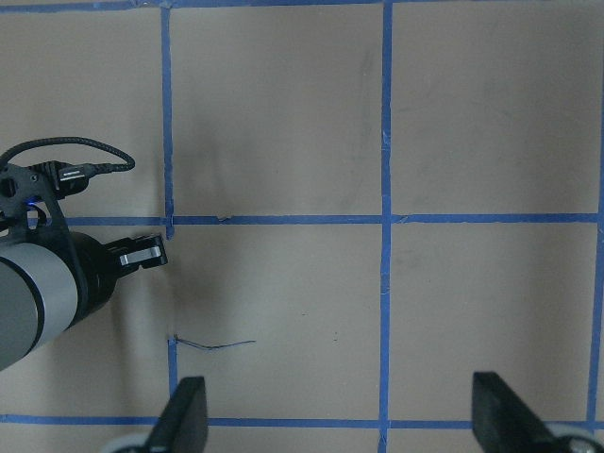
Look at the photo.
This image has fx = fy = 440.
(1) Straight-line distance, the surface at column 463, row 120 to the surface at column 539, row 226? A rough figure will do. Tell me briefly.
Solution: roughly 0.14 metres
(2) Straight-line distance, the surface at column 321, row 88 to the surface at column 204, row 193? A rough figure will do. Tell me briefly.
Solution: roughly 0.18 metres
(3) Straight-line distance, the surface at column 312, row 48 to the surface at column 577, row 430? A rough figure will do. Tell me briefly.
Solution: roughly 0.53 metres
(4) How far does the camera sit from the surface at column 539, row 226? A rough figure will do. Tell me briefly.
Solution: I'd say 0.49 metres.
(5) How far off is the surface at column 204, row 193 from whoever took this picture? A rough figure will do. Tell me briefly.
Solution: 0.49 metres or so.
